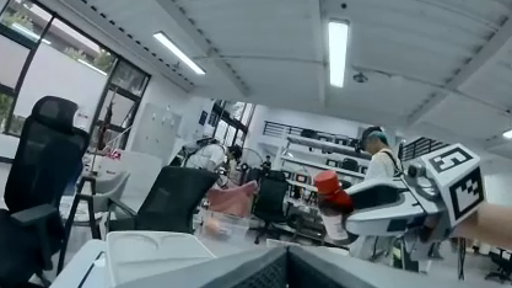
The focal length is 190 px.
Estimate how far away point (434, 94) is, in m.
2.439
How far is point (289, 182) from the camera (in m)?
3.311
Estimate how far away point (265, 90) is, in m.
4.187
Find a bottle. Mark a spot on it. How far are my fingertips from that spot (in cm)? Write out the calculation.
Where the fingertips would meet: pixel (296, 242), depth ≈ 11.0 cm
Bottle: pixel (334, 203), depth ≈ 22.6 cm
Ahead = object depth − fingertip depth = 22.6 − 11.0 = 11.6 cm
Right of the fingertips ≈ 5.7 cm
Down from the fingertips ≈ 0.6 cm
Straight-line distance = √(ahead² + right² + down²) = √(11.6² + 5.7² + 0.6²) = 12.9 cm
